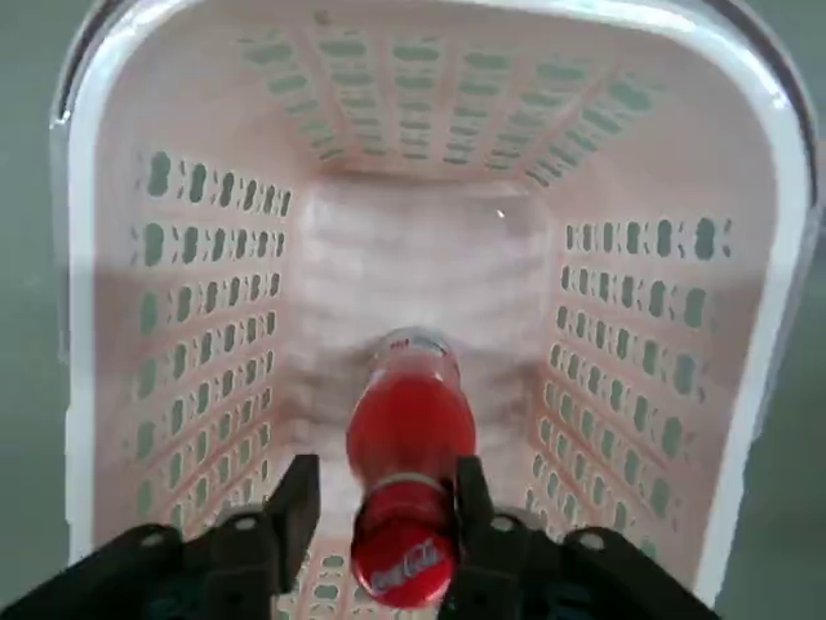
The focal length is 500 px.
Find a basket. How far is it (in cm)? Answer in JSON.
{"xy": [565, 184], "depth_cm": 24.9}
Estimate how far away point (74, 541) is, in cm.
15.1
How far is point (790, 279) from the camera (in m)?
0.132
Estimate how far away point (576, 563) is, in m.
0.097
